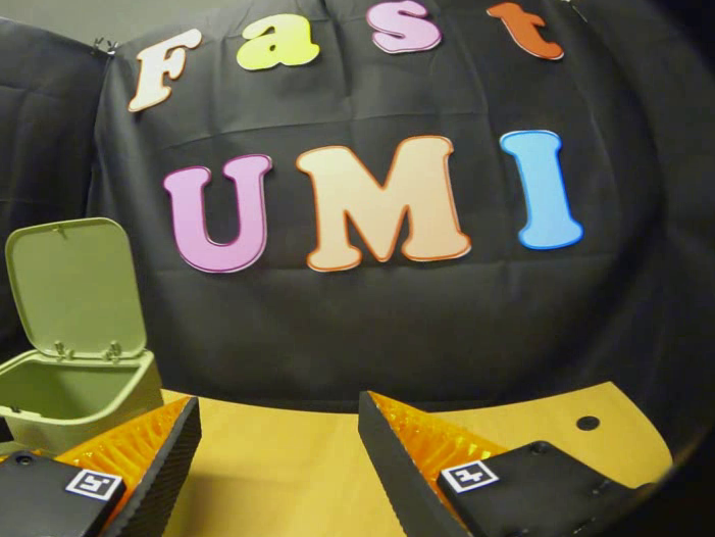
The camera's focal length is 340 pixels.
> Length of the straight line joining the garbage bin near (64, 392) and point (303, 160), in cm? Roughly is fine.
67 centimetres
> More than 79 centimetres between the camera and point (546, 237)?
No
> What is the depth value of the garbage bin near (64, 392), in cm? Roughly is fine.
26 centimetres
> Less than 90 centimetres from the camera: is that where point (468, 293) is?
Yes
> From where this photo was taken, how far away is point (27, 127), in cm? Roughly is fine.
58 centimetres
